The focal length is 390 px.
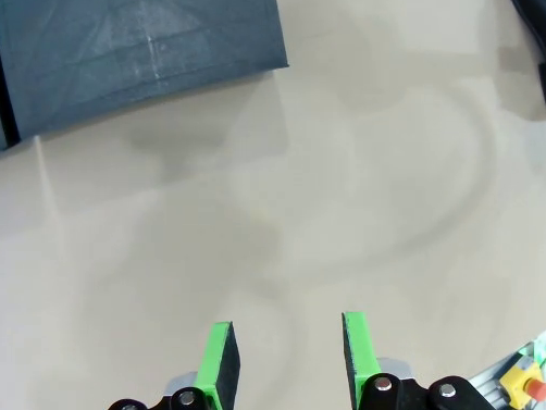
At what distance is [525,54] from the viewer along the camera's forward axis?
16.50 inches

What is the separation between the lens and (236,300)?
1.178 feet

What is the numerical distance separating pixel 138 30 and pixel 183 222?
0.550ft

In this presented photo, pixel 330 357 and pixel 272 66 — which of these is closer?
pixel 272 66

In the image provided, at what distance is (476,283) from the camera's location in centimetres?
41.8

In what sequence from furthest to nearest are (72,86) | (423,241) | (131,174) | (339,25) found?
(423,241) → (339,25) → (131,174) → (72,86)

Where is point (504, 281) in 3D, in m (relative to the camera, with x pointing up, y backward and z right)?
(-0.092, -0.429, 0.289)

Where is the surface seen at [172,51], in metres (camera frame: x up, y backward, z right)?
(0.113, -0.269, -0.074)

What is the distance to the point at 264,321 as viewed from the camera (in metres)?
0.366

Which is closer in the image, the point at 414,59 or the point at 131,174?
the point at 131,174

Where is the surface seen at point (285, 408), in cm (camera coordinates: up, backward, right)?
(-21.2, -37.6, 1.2)

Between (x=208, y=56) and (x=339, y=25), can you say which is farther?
(x=339, y=25)

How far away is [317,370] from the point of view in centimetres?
38.1

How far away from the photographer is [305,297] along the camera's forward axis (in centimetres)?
37.3

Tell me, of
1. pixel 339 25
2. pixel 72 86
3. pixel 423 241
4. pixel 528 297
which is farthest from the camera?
pixel 528 297

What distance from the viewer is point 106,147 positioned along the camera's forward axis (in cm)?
32.5

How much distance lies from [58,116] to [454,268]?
416mm

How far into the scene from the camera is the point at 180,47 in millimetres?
270

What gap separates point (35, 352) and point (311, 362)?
0.921 feet

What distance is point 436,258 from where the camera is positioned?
403 millimetres

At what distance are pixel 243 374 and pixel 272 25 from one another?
1.039 ft

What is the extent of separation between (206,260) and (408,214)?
0.208 meters

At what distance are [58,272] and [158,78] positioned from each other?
0.642 ft
